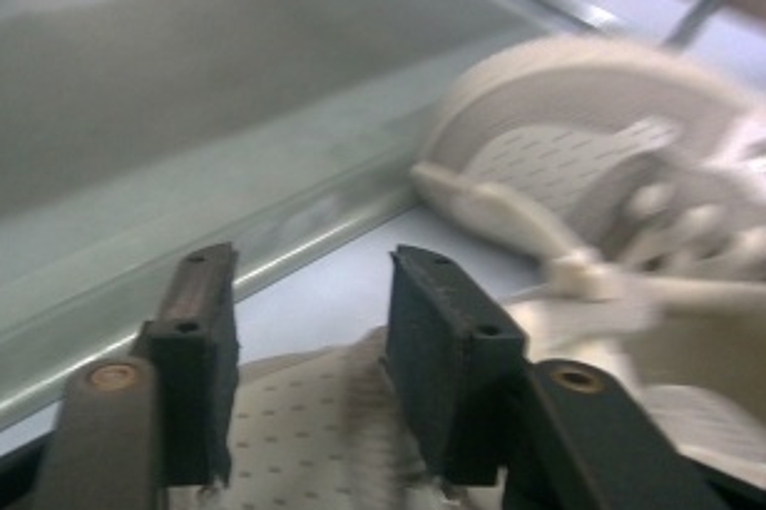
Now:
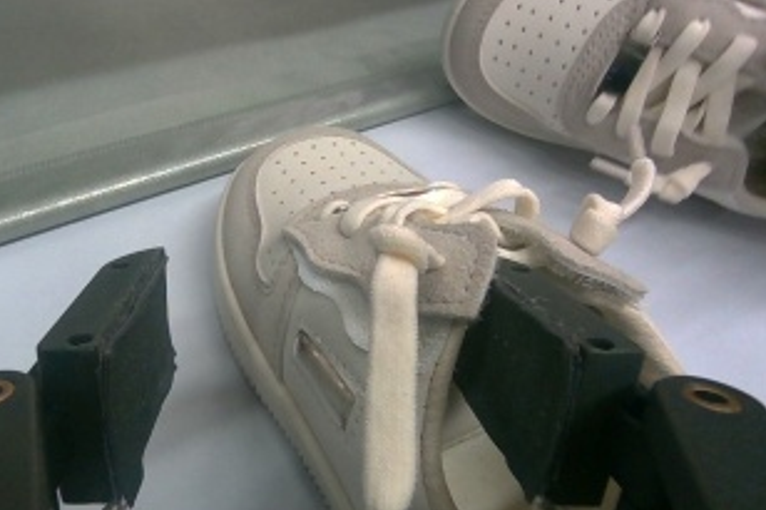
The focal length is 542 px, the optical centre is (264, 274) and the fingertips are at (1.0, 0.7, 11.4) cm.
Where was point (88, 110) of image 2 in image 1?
[26, 262]
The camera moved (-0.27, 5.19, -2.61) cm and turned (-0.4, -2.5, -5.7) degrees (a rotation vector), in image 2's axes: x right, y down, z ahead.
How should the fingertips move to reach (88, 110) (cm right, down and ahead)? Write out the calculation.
Match in image 1: (26, 262)
Lens distortion: small
Corrected for the turn = (26, 262) rotated by (0.4, 2.5, 5.7) degrees = (56, 236)
Disparity in y = 236 − 110 = 126 px
Pixels from centre = 236 − 274 = -38 px
Depth = (focal length × move down − pixels from centre × move ahead) ÷ disparity = (542 × 5.19 − (-38) × (-2.61)) ÷ 126 = (2812.98 − 99.18) ÷ 126 = 2713.8 ÷ 126 = 21.5 cm
Right of the camera = (x − centre x) × depth ÷ focal length = (88 − 264) × 21.5 ÷ 542 = -7.0 cm
Down from the camera = (y − centre y) × depth ÷ focal length = (110 − 274) × 21.5 ÷ 542 = -6.5 cm
Offset = (right, down, depth) − fingertips = (-7.0, -6.5, 21.5) − (1.0, 0.7, 11.4) = (-8.0, -7.2, 10.1) cm
If I closed now, would that point be between the fingertips? no
